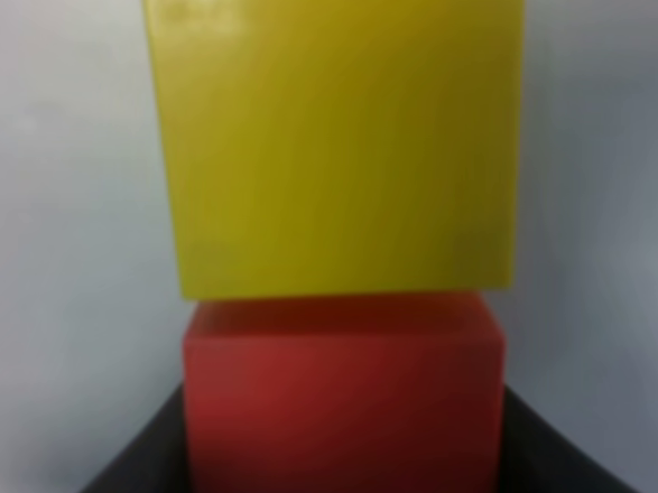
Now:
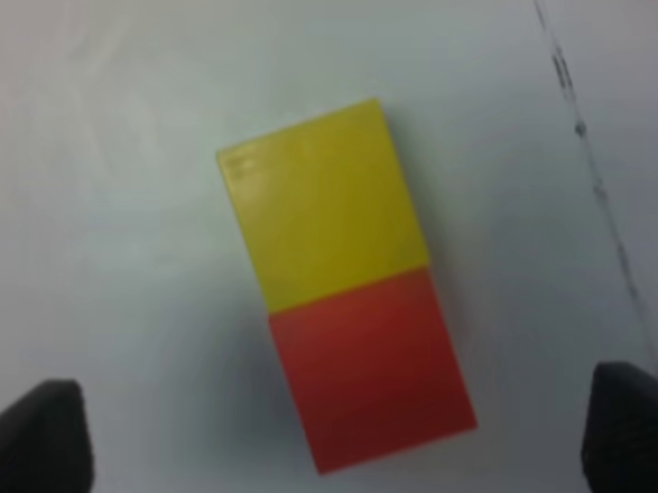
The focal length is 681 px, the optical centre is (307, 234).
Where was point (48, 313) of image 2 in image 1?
out of view
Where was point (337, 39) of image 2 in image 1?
out of view
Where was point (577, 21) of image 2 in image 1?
out of view
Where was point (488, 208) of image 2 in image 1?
[619, 213]
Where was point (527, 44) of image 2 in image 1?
out of view
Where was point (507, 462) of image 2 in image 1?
out of view
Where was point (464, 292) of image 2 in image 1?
[528, 330]
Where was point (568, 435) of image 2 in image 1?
out of view
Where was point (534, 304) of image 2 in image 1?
[624, 376]
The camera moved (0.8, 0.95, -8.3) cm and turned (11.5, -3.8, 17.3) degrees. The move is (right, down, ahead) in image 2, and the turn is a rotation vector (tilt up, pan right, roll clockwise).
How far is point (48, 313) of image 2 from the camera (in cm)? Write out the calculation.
Same point in image 1: out of view, so can't triangulate
Depth ≈ 19.3 cm
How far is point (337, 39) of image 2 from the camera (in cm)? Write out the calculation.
Same point in image 1: out of view, so can't triangulate
Depth ≈ 18.9 cm
